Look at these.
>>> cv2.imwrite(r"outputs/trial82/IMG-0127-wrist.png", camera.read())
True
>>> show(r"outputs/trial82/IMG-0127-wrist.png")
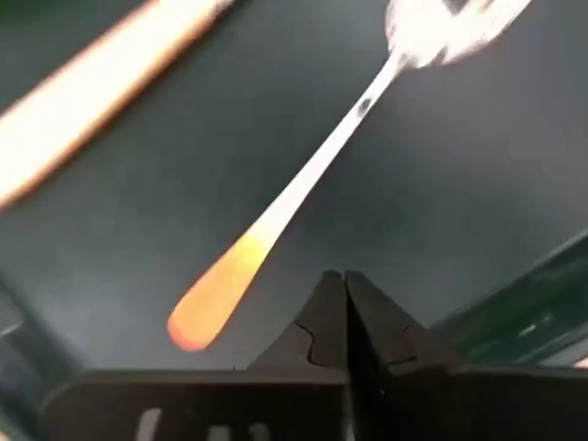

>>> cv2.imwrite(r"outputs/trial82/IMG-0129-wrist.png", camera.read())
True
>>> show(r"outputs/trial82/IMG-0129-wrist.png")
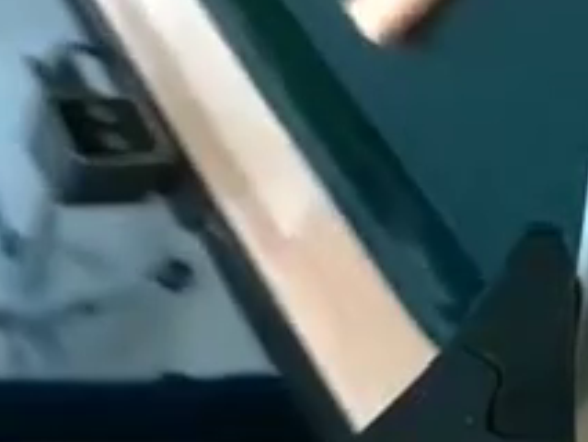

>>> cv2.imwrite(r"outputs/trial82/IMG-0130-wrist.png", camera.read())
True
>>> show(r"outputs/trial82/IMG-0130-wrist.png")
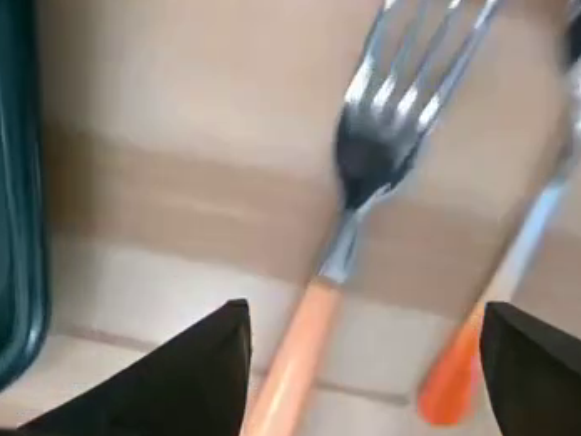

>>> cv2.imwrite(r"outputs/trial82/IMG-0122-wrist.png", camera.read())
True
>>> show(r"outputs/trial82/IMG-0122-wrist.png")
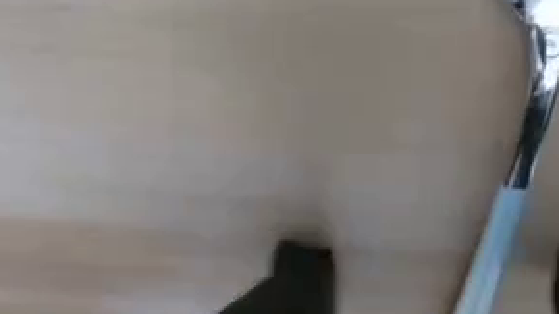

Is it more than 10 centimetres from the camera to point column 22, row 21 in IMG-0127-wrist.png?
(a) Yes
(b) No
(a)
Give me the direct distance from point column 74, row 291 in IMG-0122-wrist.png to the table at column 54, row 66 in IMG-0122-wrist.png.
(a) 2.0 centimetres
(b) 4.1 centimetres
(b)
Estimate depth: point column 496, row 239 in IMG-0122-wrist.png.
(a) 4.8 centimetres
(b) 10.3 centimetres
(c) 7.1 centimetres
(b)
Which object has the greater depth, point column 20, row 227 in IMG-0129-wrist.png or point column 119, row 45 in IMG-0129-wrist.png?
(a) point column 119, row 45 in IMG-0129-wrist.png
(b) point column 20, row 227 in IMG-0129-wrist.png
(b)
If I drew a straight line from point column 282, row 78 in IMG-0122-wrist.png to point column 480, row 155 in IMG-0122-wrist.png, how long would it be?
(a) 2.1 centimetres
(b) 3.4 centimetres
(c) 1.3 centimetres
(b)
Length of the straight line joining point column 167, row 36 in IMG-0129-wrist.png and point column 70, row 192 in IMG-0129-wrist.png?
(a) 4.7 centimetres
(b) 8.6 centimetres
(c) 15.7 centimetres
(b)
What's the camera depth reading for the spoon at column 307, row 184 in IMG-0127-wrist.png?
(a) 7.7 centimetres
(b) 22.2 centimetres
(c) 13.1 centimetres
(c)
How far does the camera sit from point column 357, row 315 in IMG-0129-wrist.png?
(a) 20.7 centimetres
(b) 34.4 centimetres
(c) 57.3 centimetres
(b)
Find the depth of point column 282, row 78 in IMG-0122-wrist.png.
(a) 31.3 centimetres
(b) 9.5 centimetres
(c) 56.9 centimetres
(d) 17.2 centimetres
(b)
